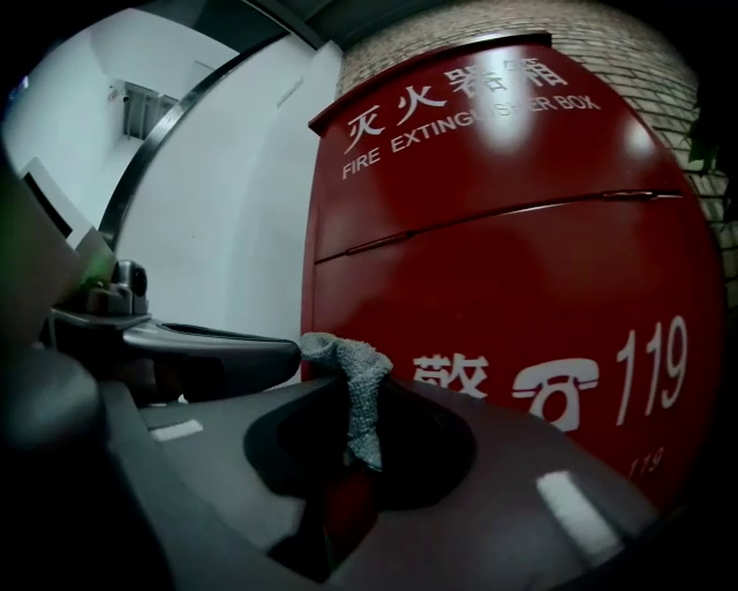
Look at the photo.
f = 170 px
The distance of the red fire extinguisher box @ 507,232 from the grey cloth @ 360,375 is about 11.3 cm.
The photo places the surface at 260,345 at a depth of 8.6 cm.
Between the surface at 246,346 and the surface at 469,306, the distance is 11.8 cm.
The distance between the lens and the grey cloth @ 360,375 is 9.4 cm.
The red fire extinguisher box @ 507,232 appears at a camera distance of 7.5 cm.
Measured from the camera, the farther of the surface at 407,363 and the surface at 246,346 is the surface at 407,363.
